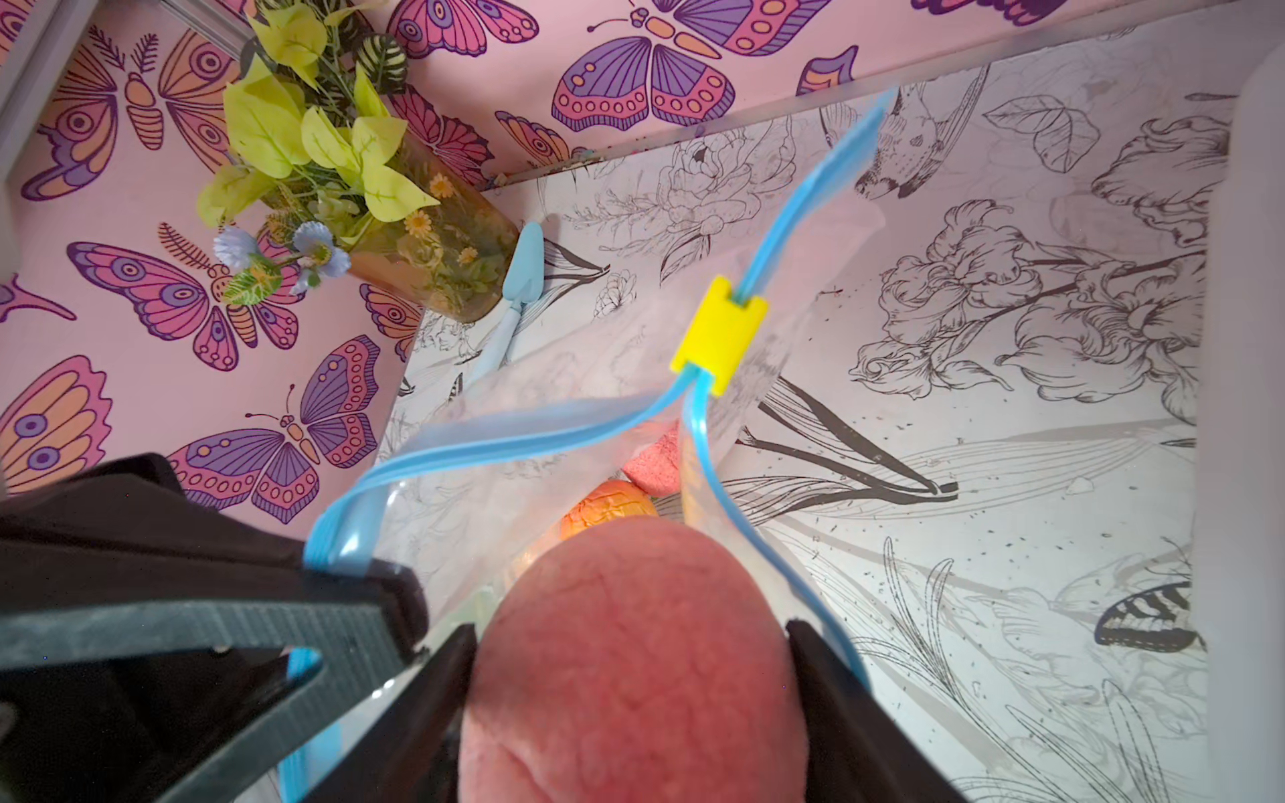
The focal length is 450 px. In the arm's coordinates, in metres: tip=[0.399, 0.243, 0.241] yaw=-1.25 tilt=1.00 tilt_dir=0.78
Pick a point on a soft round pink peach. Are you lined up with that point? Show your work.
Soft round pink peach: at (636, 695)
Spot straight below the gripper: (634, 651)
Offset right in the picture: about 0.018 m
Offset up in the picture: about -0.002 m
Picture right, in the arm's axes = (cos(yaw), sin(yaw)) = (cos(-1.25), sin(-1.25)) = (0.315, -0.949)
Picture up, in the arm's axes = (-sin(yaw), cos(yaw)) = (0.949, 0.315)
Move = offset right * picture right + offset up * picture up = 0.018 * (0.315, -0.949) + (-0.002) * (0.949, 0.315) = (0.004, -0.018) m
Target = tip + move = (0.399, 0.243) + (0.004, -0.018) = (0.403, 0.225) m
Length of the move = sqrt(0.004^2 + (-0.018)^2) = 0.018 m
Lined up (within 0.02 m)? 0.018 < 0.02, so yes
